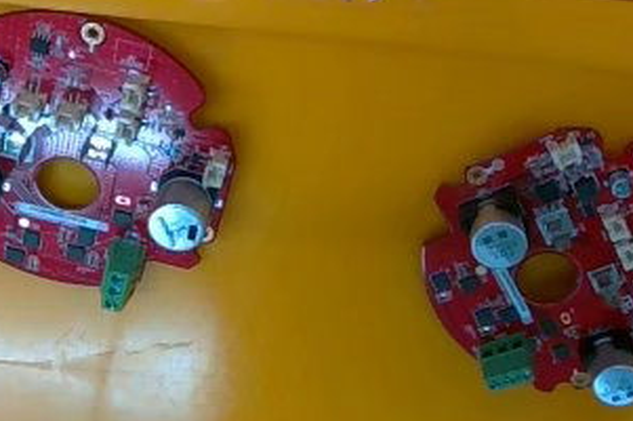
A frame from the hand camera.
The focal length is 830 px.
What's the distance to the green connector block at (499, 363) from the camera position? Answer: Approximately 262 millimeters.
